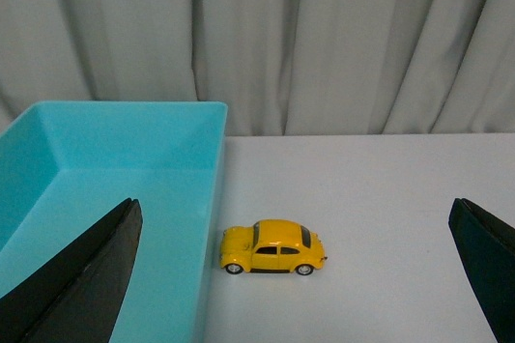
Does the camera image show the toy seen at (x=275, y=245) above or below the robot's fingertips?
below

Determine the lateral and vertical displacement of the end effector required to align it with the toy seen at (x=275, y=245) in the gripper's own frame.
0.012 m right; 0.220 m down

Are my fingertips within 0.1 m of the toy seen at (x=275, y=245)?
no

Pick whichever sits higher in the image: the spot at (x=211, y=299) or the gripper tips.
the gripper tips

